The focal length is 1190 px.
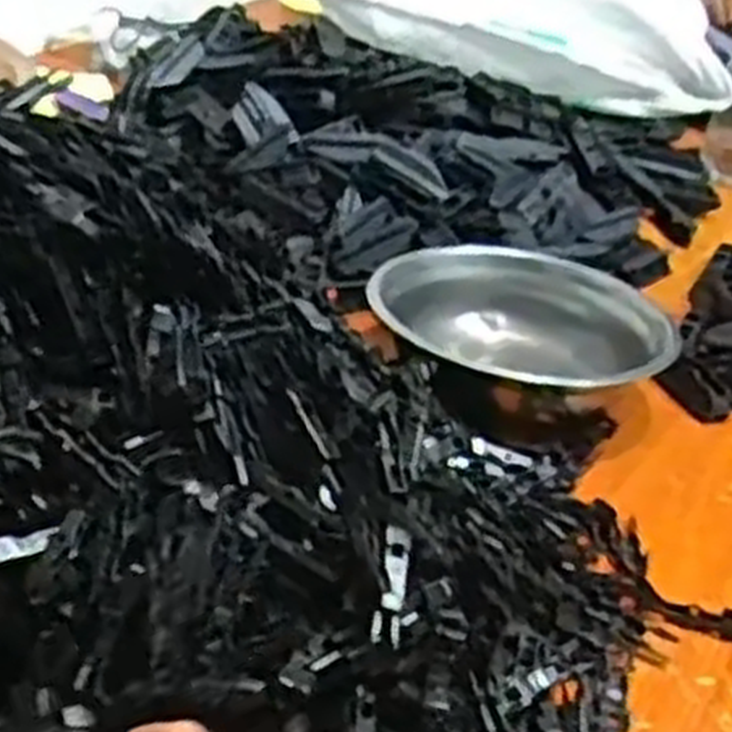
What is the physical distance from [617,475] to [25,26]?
1407mm

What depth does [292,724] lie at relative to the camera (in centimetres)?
47.3

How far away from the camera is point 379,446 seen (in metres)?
0.573

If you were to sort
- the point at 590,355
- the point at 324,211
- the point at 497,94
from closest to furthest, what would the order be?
the point at 590,355
the point at 324,211
the point at 497,94

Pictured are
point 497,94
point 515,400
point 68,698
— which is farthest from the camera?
point 497,94

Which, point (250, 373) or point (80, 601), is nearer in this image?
point (80, 601)

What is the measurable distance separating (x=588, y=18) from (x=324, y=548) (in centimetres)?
90.2

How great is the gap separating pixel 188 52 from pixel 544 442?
61.3 cm

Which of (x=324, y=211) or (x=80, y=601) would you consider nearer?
(x=80, y=601)

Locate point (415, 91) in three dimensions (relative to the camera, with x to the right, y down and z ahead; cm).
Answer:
(4.4, -25.2, 113.4)

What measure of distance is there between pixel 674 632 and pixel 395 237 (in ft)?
1.488

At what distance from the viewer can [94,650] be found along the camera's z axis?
460 mm

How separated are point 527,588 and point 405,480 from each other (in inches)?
3.29

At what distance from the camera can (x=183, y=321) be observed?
52.6cm

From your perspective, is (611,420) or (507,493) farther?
(611,420)

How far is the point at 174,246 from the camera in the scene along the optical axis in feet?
1.804

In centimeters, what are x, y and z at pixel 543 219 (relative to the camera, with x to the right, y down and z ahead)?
(14.9, -12.2, 104.1)

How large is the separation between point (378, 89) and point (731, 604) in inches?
24.52

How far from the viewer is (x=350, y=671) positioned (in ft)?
1.580

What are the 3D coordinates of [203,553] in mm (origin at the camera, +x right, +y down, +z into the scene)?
(-66, 76, 478)

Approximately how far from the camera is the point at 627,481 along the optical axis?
753 mm

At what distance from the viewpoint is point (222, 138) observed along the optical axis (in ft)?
3.486

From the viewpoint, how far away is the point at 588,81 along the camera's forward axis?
1.222 m
